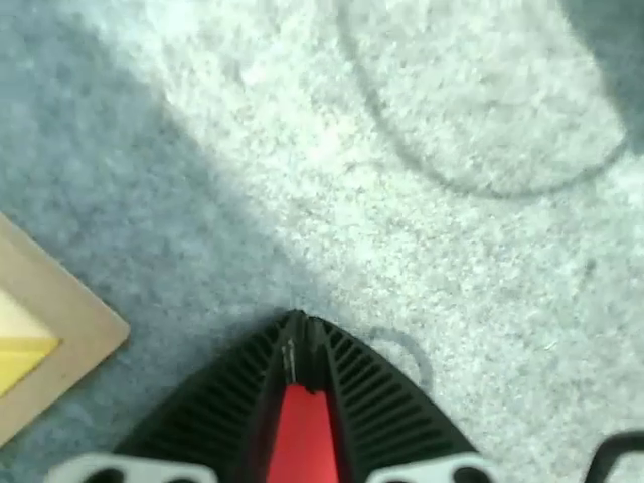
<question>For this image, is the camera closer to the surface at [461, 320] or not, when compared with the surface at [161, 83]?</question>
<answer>no</answer>
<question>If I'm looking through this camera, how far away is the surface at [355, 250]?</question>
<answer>around 11.7 cm</answer>
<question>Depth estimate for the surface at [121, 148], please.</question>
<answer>around 10.4 cm</answer>
